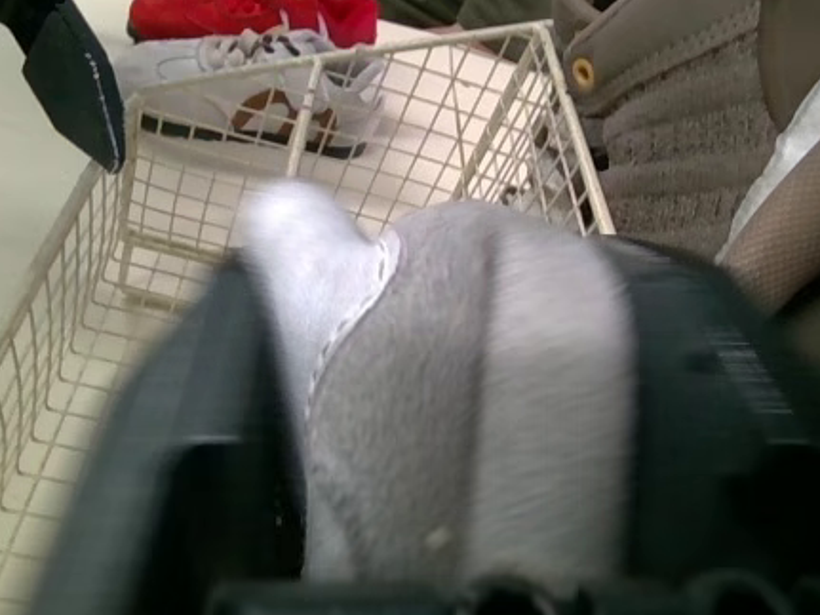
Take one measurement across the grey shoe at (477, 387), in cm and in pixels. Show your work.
True size: about 2.9 cm
Opposite edges: (288, 381), (632, 392)
Apparent size = sqrt((632 - 288)^2 + (392 - 381)^2) = 344 px
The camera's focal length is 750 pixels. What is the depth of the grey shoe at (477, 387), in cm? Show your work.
Depth = focal length * true size / apparent size = 750 * 2.9 / 344 = 6.3 cm
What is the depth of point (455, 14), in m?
1.016
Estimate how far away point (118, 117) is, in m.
0.200
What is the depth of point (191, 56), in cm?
47.6
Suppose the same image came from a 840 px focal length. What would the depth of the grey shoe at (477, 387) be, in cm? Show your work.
Depth = focal length * true size / apparent size = 840 * 2.9 / 344 = 7.1 cm
